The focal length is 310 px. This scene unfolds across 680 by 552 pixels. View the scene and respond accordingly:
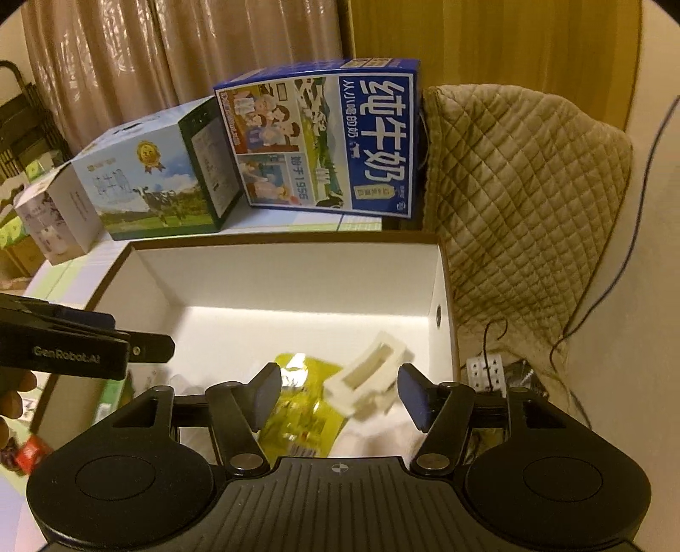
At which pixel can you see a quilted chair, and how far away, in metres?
(522, 178), 0.418 metres

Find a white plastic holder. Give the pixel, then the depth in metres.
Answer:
(367,382), 0.275 metres

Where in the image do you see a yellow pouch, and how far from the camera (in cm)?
(305,408), 27.2 cm

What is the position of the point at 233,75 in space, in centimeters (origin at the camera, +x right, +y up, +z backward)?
(-45.2, 93.3, -106.4)

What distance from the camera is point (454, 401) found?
84 mm

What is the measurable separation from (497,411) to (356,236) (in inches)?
8.24

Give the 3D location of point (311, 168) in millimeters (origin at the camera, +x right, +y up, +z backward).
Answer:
(-41, 181, -433)

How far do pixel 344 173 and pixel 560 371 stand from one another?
24.43 inches

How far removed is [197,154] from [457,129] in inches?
14.73

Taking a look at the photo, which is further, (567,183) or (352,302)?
(567,183)

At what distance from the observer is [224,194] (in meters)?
0.497

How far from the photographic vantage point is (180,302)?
0.389 metres

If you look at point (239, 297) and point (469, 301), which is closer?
point (239, 297)

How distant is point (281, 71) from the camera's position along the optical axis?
1.131 feet

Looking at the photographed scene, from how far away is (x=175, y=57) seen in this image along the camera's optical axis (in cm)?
93.2

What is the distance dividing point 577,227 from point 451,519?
60.6cm

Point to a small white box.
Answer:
(50, 221)

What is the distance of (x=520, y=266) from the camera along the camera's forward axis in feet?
1.767

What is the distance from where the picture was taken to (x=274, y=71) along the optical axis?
35.4 centimetres

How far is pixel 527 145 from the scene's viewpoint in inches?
15.12

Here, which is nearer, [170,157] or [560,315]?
[170,157]
